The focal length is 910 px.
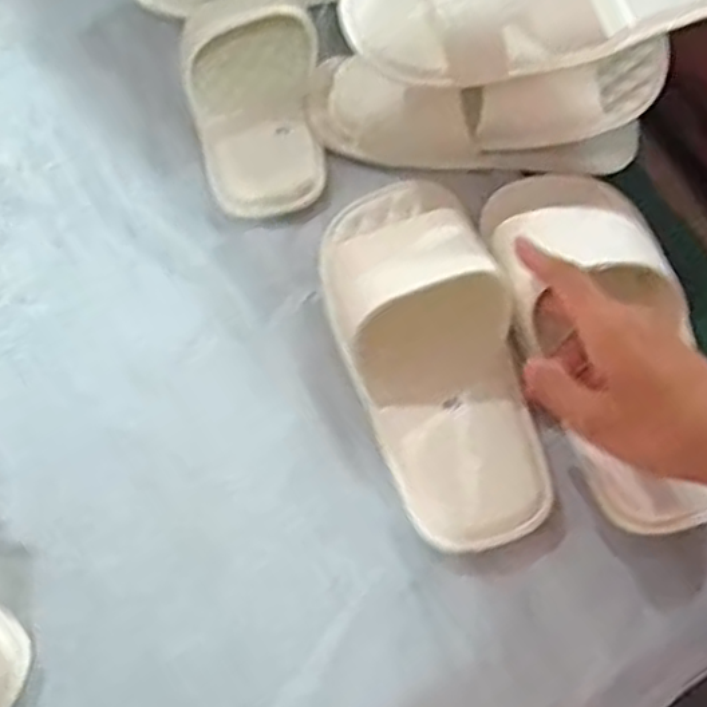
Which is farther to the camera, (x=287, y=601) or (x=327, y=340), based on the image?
(x=327, y=340)

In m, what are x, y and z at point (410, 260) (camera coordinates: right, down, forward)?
(0.036, -0.057, 0.556)

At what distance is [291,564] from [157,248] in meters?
0.239

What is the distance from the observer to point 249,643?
471 mm

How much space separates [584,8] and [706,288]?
0.203 m

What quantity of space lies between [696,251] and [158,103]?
1.312ft

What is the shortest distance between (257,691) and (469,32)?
39.2cm

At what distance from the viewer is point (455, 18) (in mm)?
549

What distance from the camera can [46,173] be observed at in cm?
65.5

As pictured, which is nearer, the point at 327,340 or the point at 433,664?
the point at 433,664

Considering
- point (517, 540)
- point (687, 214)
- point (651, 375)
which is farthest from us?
point (687, 214)

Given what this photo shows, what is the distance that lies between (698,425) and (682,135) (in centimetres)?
25.8

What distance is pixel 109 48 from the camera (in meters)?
0.717

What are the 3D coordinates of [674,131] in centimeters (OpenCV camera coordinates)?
(21.6, -14.9, 59.5)

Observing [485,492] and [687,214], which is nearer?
[485,492]

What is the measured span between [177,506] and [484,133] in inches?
12.33

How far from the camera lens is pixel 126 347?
0.573 meters

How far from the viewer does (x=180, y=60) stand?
69.4 cm

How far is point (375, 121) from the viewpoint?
24.88 inches

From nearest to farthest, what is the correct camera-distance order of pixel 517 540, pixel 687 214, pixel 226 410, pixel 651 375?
1. pixel 651 375
2. pixel 517 540
3. pixel 226 410
4. pixel 687 214

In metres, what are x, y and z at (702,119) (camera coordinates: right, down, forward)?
(0.228, -0.153, 0.575)

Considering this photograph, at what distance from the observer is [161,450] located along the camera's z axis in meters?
0.533

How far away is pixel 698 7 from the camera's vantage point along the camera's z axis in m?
0.549
